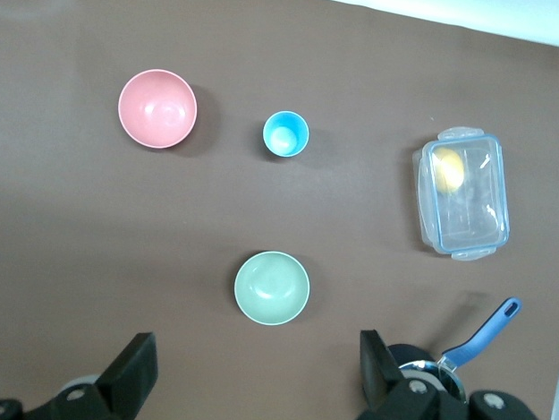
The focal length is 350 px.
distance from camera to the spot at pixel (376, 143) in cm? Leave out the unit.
67.1
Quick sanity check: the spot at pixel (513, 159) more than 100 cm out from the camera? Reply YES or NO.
NO.
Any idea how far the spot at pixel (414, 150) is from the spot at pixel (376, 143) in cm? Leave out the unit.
7.8
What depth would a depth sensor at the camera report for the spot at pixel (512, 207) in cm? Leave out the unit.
68.6
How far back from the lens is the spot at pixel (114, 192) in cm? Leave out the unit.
65.5
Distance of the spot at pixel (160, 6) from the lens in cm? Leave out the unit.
64.2
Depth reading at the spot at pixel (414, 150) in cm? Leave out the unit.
67.5
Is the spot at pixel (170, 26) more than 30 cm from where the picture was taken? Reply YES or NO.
YES.
